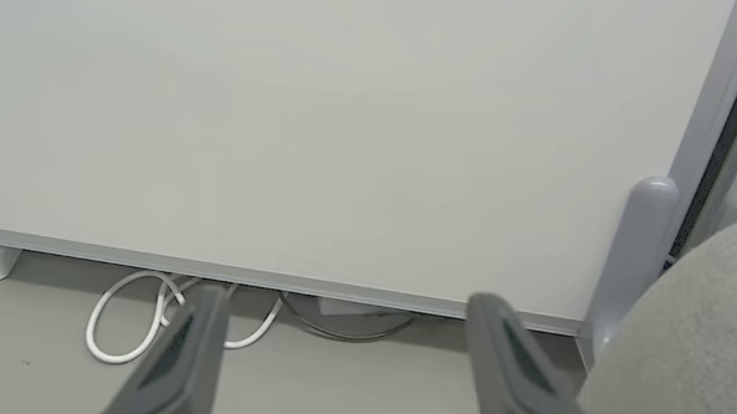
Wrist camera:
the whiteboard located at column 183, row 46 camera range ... 21.2 in
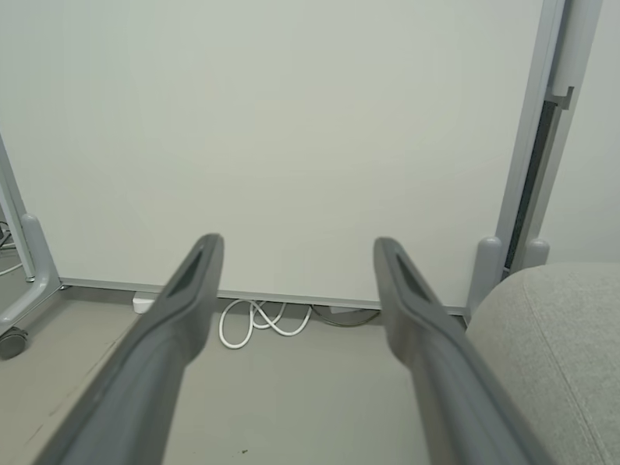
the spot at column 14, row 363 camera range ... 29.7 in
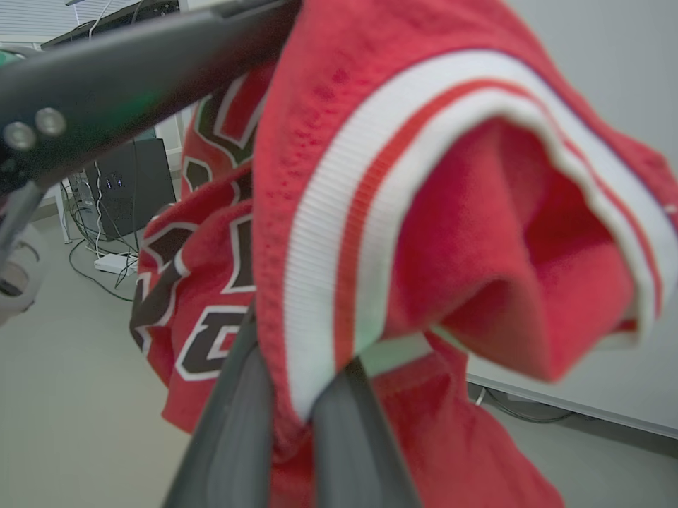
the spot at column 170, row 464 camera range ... 23.7 in
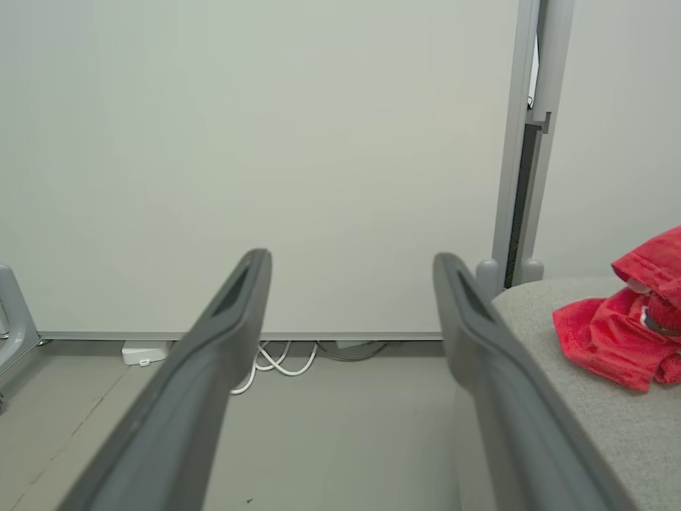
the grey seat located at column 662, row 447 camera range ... 10.0 in
